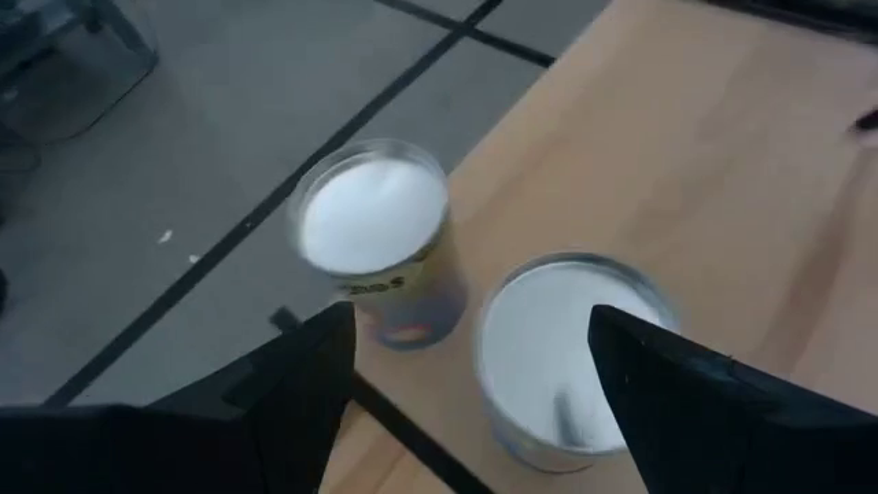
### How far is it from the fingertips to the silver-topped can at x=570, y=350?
About 48 mm from the silver-topped can at x=570, y=350.

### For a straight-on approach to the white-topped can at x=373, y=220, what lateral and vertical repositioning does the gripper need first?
Shift 38 mm to the left and 6 mm up.

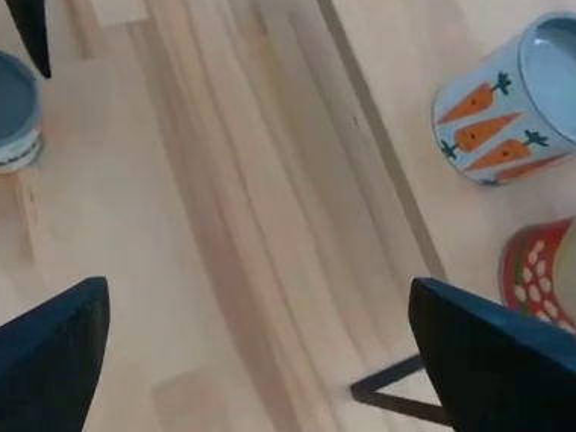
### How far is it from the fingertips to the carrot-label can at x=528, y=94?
About 161 mm from the carrot-label can at x=528, y=94.

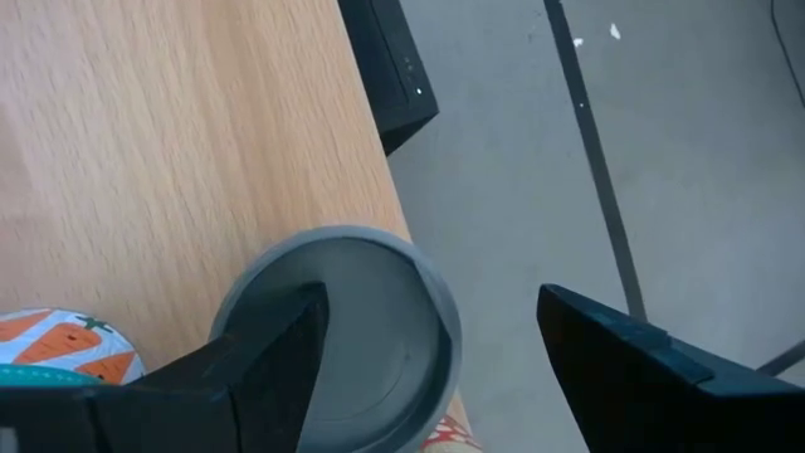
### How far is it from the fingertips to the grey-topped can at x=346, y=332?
About 28 mm from the grey-topped can at x=346, y=332.

